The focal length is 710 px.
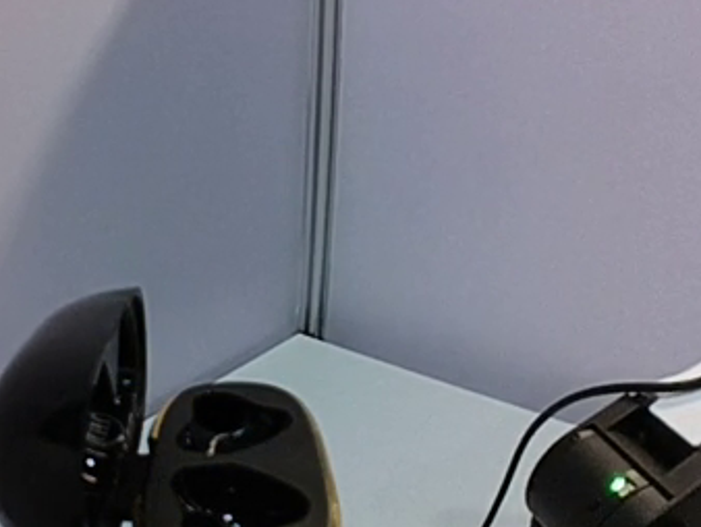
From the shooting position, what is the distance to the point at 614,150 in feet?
2.558

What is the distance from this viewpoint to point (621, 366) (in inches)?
33.03

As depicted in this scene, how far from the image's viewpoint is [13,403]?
7.5 centimetres

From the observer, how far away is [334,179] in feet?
3.230

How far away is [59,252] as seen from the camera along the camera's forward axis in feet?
2.025

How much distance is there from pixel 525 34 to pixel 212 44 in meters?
0.367

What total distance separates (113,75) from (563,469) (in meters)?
0.529

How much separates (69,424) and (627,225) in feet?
2.654

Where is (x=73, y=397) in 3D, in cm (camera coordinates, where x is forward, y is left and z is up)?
(7.5, 3.1, -1.6)

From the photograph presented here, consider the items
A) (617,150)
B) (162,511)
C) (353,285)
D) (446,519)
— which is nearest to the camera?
(162,511)

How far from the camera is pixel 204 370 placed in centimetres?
86.1

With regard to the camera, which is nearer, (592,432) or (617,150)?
(592,432)

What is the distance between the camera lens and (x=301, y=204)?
972 mm

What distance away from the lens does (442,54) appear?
2.800 ft

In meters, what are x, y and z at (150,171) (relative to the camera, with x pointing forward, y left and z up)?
(0.698, 0.204, 0.095)

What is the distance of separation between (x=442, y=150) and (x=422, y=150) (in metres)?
0.029

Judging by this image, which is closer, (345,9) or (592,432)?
(592,432)

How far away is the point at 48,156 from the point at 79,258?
0.360 ft

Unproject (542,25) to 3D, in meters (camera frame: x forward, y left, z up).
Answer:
(0.780, -0.232, 0.273)

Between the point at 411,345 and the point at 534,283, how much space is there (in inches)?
8.17

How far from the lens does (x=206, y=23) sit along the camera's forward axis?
71.9cm

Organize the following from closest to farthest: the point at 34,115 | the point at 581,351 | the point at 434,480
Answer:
the point at 34,115 → the point at 434,480 → the point at 581,351

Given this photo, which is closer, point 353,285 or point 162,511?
point 162,511
